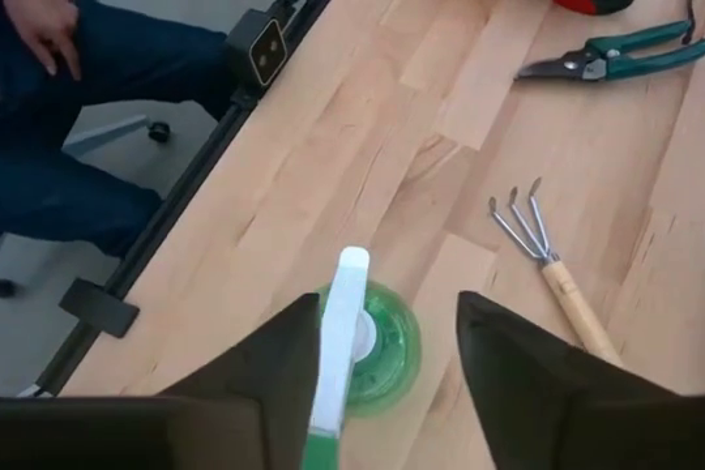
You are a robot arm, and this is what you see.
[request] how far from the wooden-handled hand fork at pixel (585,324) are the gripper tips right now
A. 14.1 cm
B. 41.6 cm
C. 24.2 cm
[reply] C.
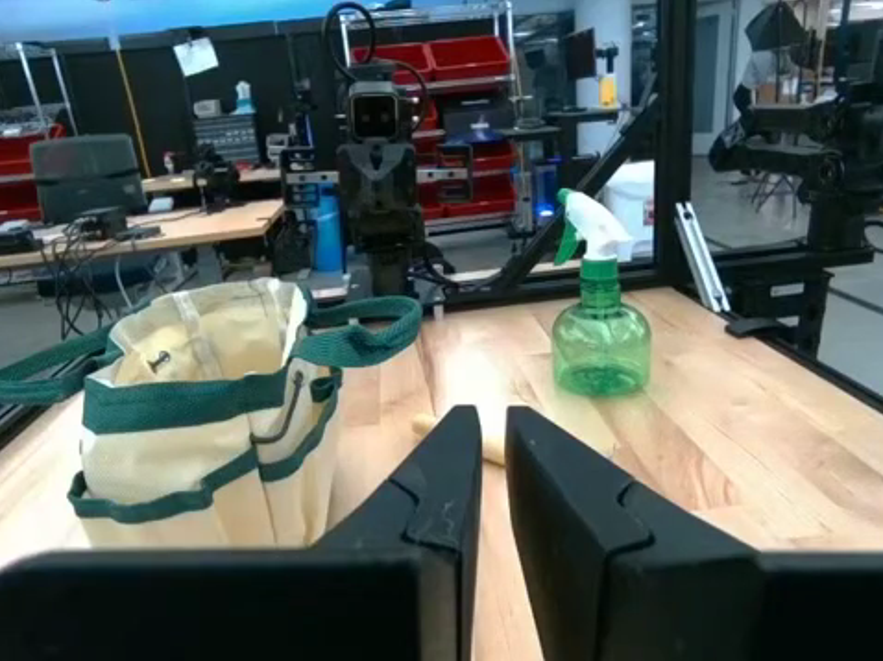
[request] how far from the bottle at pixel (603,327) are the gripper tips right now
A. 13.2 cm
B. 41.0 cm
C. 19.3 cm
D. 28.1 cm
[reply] B.
